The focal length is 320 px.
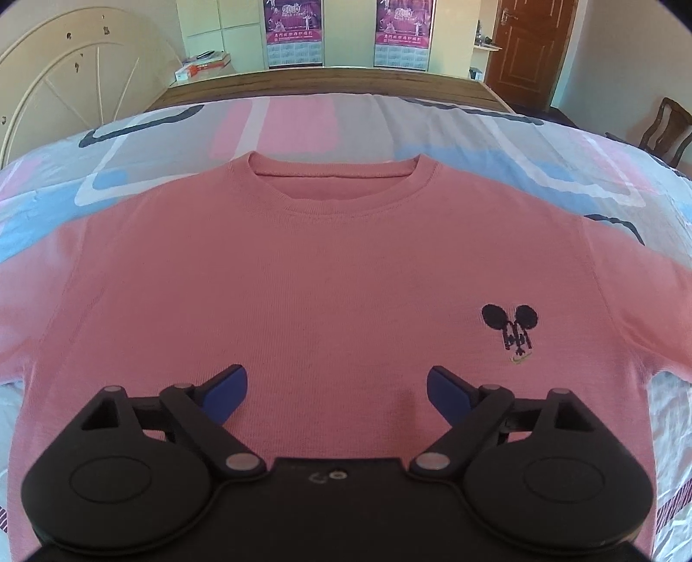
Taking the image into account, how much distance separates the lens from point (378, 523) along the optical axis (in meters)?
0.044

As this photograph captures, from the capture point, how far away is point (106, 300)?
0.642 ft

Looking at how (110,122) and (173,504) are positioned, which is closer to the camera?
(173,504)

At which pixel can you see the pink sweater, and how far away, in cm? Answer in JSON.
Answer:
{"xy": [329, 276], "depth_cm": 21.8}

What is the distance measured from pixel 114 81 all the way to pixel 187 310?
159.3cm

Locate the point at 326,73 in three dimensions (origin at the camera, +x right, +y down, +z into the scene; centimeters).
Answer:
(-7.0, -122.7, 149.4)

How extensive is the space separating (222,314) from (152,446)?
0.147m

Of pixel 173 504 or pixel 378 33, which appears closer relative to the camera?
pixel 173 504

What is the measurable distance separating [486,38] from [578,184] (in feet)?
8.946

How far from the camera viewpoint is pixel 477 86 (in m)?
1.448

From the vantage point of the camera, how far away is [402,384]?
17.6 cm

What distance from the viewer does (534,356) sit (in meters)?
0.183

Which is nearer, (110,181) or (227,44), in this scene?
(110,181)

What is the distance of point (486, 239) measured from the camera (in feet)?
0.780

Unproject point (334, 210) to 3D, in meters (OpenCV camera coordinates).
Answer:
(-0.004, -0.065, 0.248)

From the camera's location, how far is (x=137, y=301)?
0.198 metres

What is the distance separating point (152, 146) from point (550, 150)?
52.1 centimetres

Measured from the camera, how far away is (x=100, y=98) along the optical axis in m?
0.924
